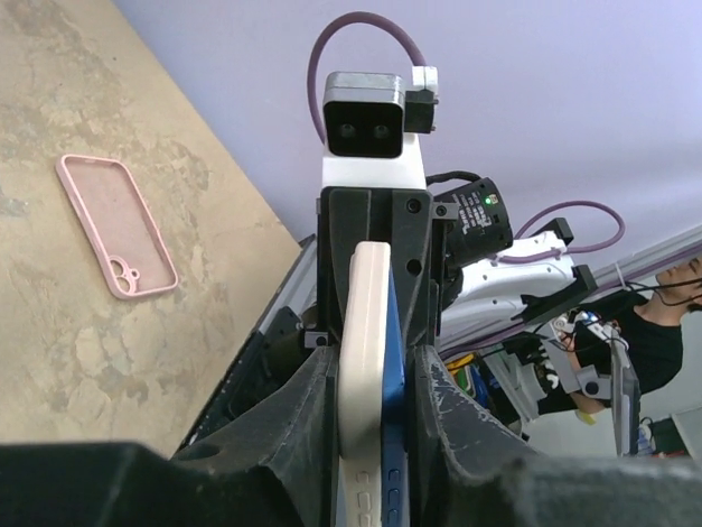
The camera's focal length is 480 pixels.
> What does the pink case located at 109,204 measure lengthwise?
15.5 centimeters.
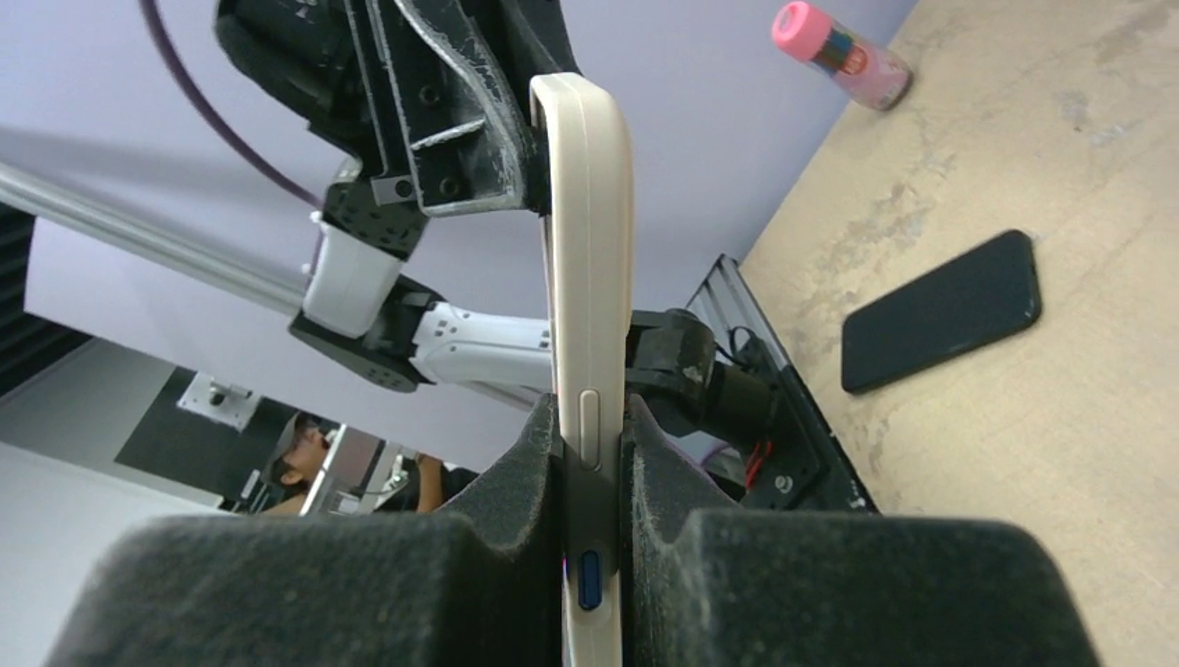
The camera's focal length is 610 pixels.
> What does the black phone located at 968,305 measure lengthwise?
14.4 centimeters.
